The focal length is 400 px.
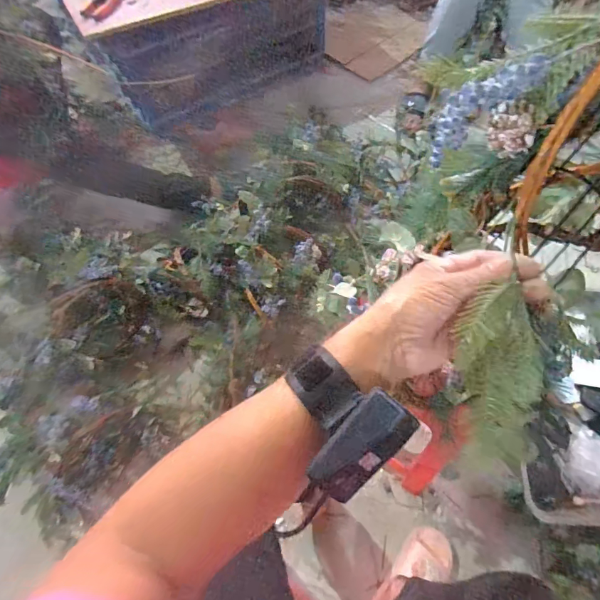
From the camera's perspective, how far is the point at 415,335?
271mm

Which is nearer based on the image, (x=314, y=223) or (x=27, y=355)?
(x=27, y=355)

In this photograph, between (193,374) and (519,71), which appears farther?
(193,374)

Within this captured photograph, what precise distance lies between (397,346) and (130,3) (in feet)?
4.512

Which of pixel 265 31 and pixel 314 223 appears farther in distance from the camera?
pixel 265 31

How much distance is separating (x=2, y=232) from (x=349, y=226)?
1070mm

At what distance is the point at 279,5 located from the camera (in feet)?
4.950

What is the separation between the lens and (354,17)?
2.161m

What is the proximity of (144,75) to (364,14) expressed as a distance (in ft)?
4.586

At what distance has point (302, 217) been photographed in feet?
4.193

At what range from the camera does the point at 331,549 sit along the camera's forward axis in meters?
0.884

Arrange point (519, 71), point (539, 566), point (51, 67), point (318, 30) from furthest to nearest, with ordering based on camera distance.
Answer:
1. point (318, 30)
2. point (51, 67)
3. point (539, 566)
4. point (519, 71)

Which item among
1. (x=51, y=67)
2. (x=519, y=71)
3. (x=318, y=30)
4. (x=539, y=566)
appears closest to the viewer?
(x=519, y=71)

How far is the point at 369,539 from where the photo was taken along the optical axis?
894mm

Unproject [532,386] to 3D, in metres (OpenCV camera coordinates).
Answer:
(0.146, 0.054, 0.244)

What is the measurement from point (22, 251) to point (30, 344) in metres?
0.400

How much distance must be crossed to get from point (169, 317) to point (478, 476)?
2.798 feet

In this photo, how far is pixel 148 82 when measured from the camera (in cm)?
144.8

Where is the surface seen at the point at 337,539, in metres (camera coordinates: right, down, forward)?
(0.087, 0.529, 0.893)

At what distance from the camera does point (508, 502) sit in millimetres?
895

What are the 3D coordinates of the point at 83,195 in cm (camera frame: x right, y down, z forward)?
(-71.2, -34.7, 136.2)

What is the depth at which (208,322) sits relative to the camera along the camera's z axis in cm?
109.1

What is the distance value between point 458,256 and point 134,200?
1452 millimetres
